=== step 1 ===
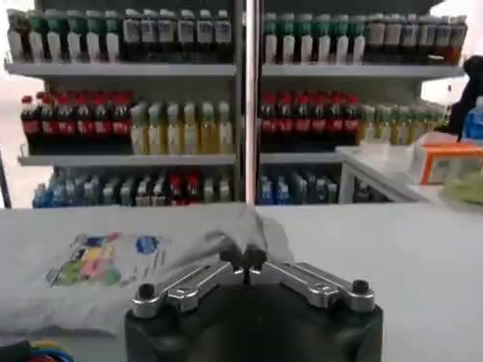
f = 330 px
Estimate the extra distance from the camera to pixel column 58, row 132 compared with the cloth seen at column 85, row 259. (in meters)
0.85
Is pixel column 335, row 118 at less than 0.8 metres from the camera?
No
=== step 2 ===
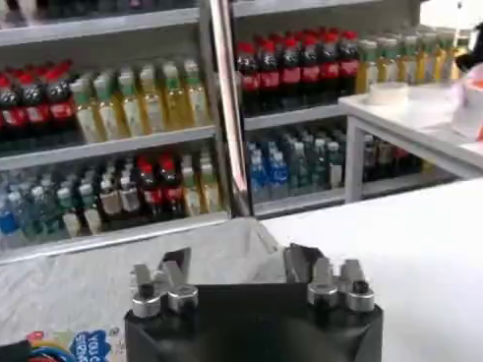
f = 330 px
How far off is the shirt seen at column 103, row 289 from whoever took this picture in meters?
0.33
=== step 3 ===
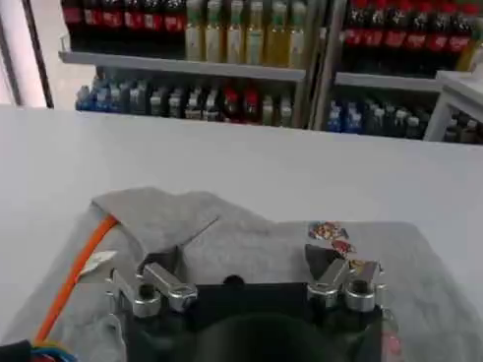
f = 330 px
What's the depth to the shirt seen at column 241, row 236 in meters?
0.27
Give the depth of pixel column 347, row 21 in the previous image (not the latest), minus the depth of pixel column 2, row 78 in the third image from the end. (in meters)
-0.39
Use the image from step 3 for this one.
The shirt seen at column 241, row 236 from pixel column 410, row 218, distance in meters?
0.17
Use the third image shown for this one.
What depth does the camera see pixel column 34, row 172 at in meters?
0.34
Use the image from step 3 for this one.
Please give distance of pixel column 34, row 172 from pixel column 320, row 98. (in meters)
0.94
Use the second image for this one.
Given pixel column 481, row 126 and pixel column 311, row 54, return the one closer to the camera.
pixel column 481, row 126
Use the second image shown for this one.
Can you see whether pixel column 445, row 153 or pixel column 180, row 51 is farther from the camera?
pixel column 180, row 51
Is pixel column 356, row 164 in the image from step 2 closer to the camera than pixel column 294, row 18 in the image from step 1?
Yes
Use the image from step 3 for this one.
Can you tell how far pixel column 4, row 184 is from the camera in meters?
0.32
